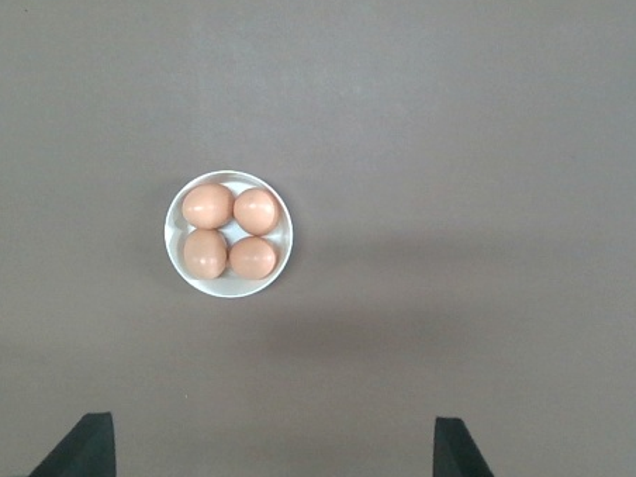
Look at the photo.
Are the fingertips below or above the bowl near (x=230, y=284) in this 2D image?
Below.

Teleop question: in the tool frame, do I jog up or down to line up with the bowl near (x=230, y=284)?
Down.

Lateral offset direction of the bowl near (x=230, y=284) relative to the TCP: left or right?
Left.

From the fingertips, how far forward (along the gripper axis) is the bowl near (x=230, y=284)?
0.355 m.

